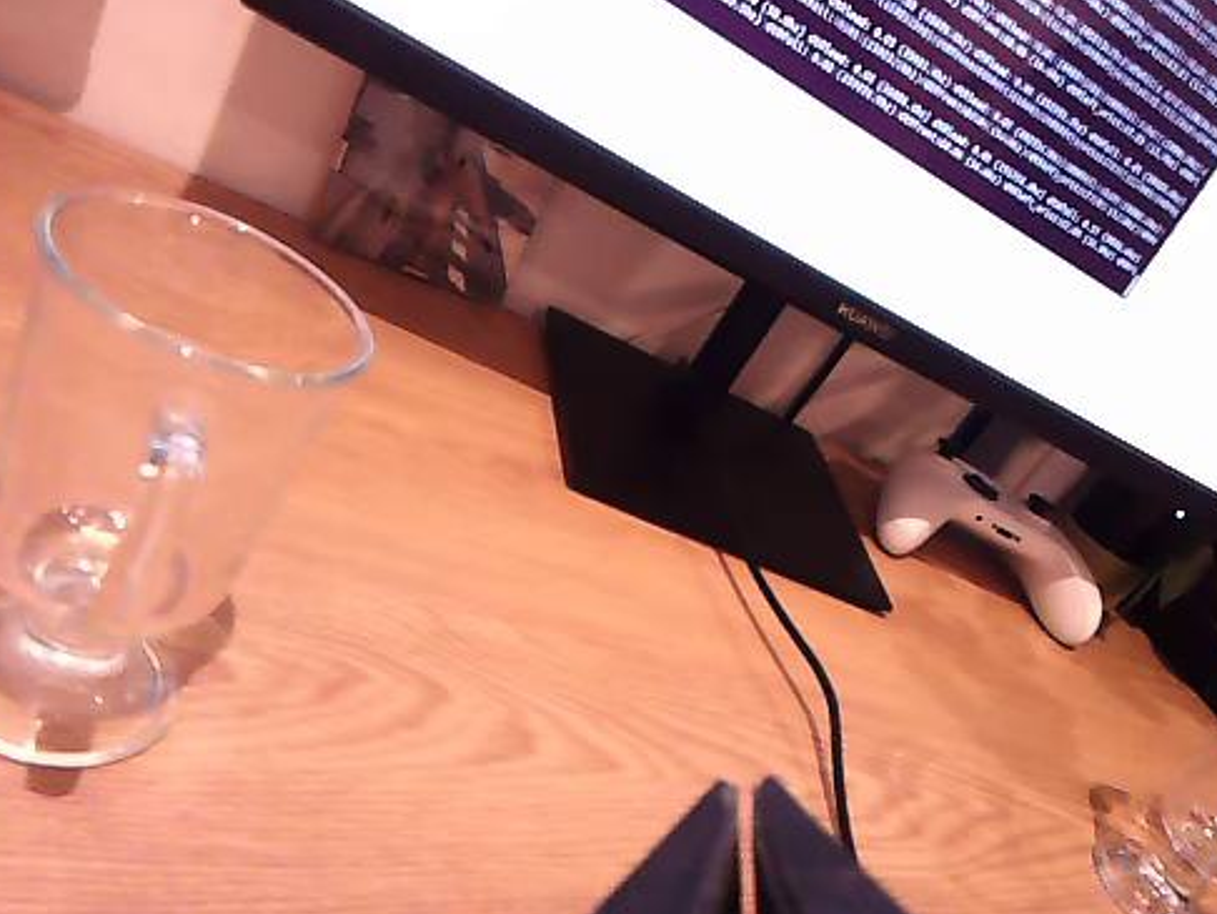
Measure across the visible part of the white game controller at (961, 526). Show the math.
Physical size ≈ 15.2 cm
Endpoints: (884, 486), (1101, 600)
Apparent size = √((1101 - 884)² + (600 - 486)²) = 245 px
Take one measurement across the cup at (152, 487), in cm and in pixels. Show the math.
Physical size ≈ 12.6 cm
Endpoints: (81, 766), (223, 216)
Apparent size = √((223 - 81)² + (766 - 216)²) = 568 px
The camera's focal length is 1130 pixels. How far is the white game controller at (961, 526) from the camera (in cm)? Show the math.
Depth = focal length · physical size / apparent size = 1130 · 15.2 / 245 = 70.1 cm
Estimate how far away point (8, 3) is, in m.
0.468
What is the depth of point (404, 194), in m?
0.550
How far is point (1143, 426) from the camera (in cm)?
57.8
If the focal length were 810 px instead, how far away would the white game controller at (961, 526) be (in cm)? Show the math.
Depth = focal length · physical size / apparent size = 810 · 15.2 / 245 = 50.3 cm
